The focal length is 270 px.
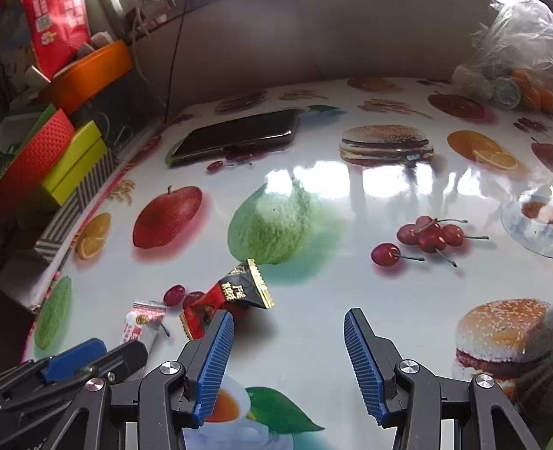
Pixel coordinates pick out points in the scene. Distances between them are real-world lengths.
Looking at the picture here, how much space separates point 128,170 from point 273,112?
23.4cm

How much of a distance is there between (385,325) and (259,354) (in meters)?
0.072

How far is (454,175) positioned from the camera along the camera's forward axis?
0.189 meters

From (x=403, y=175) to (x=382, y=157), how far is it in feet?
0.108

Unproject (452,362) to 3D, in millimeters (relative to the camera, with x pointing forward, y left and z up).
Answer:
(103, -91, -70)

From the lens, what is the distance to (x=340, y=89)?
14.11 inches

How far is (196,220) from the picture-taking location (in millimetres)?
231

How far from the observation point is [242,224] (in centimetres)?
21.1

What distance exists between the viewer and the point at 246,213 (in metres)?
0.219

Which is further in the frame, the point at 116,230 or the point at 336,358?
the point at 116,230

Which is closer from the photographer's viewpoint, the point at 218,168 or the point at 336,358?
the point at 336,358

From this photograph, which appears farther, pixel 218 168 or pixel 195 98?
pixel 195 98

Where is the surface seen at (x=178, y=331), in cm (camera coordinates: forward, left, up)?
(16.1, 6.6, -7.0)

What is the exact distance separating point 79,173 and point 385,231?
43.4 cm

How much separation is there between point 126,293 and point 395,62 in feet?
1.635

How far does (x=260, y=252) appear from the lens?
187mm

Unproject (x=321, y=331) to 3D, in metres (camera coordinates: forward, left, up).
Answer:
(0.138, -0.025, -0.058)

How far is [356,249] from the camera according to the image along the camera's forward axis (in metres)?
0.168

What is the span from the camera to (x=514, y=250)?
0.130 metres

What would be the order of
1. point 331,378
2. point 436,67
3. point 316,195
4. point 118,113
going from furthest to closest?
point 118,113 → point 436,67 → point 316,195 → point 331,378

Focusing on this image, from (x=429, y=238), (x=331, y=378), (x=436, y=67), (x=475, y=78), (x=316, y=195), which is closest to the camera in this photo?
(x=331, y=378)

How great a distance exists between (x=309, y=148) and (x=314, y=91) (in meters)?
0.170

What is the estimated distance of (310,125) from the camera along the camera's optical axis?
296mm
